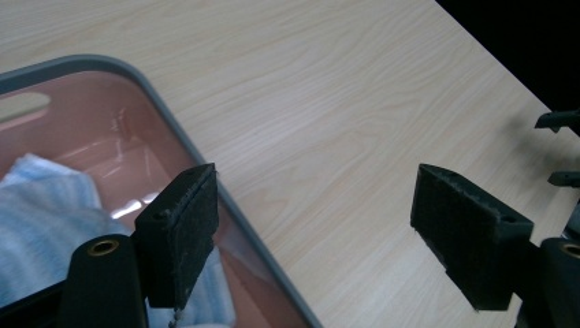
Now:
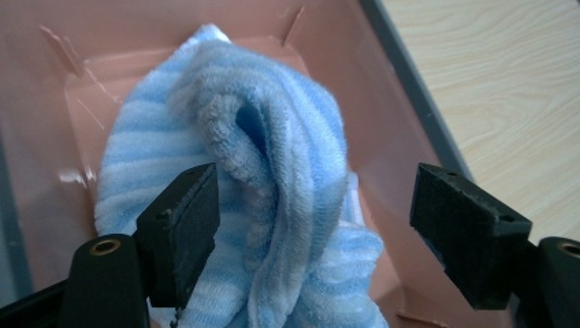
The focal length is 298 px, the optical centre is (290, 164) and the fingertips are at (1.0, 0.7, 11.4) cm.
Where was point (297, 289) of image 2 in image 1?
out of view
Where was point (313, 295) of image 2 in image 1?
out of view
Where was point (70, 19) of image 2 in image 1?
out of view
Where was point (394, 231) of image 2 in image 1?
[263, 294]
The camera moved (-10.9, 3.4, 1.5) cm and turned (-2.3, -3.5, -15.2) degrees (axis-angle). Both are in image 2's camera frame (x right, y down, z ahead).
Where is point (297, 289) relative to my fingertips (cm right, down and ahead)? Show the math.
Same point in image 1: out of view, so can't triangulate
Depth by eye ≈ 11.9 cm
Right of the camera = (x − centre x) × depth ÷ focal length = (297 − 290) × 11.9 ÷ 298 = 0.3 cm
Down from the camera = (y − centre y) × depth ÷ focal length = (289 − 164) × 11.9 ÷ 298 = 5.0 cm
From the fingertips = (right, down, depth) − fingertips = (0.3, 5.0, 11.9) − (1.0, 0.7, 11.4) = (-0.7, 4.3, 0.5) cm
Is that point where the fingertips would close? no
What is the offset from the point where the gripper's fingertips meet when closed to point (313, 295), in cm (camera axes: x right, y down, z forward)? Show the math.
Same point in image 1: out of view, so can't triangulate
Depth by eye ≈ 12.3 cm
Right of the camera = (x − centre x) × depth ÷ focal length = (313 − 290) × 12.3 ÷ 298 = 0.9 cm
Down from the camera = (y − centre y) × depth ÷ focal length = (295 − 164) × 12.3 ÷ 298 = 5.4 cm
From the fingertips = (right, down, depth) − fingertips = (0.9, 5.4, 12.3) − (1.0, 0.7, 11.4) = (-0.1, 4.7, 0.9) cm
Is that point where the fingertips would close? no
